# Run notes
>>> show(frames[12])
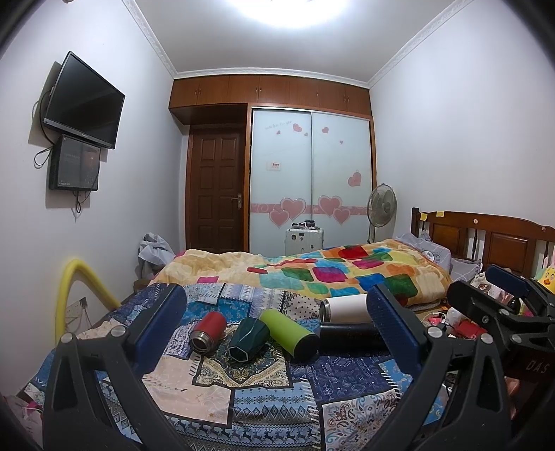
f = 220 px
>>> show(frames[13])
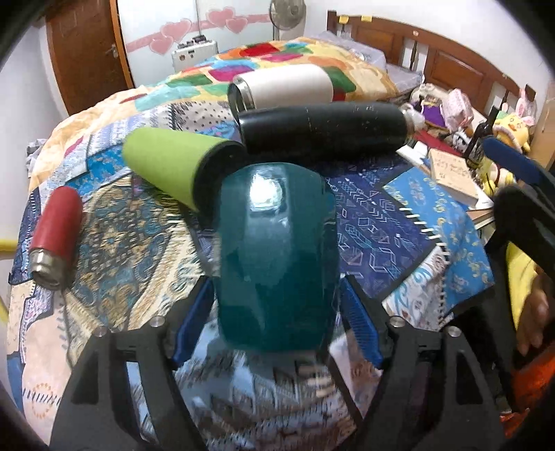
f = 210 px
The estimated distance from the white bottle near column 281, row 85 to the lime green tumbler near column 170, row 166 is 0.17 m.
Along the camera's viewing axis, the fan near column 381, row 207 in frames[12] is 1.92 m out.
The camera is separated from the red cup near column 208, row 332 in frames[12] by 0.40 m.
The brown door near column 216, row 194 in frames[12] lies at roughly 2.92 m from the camera.
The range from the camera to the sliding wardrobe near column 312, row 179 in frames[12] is 2.40 m.
